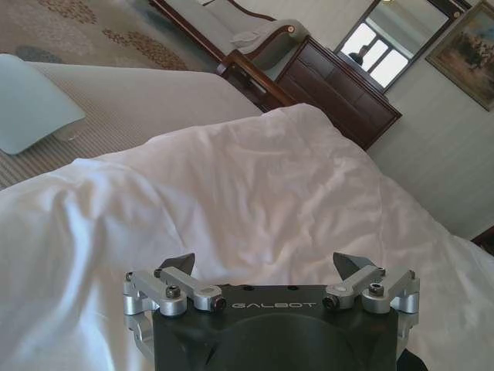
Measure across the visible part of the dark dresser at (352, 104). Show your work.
Actual size ≈ 112.3 cm
Edge pixels: (291, 59), (386, 129)
Size in pixels = √((386 − 291)² + (129 − 59)²) = 118 px
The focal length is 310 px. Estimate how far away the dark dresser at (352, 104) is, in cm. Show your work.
Distance from the camera = focal length × actual size / size in pixels = 310 × 112.3 / 118 = 295.0 cm
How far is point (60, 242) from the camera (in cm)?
24.7
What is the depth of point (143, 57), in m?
2.327
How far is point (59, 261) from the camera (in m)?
0.241
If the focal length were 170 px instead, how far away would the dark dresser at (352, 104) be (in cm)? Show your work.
Distance from the camera = focal length × actual size / size in pixels = 170 × 112.3 / 118 = 161.8 cm
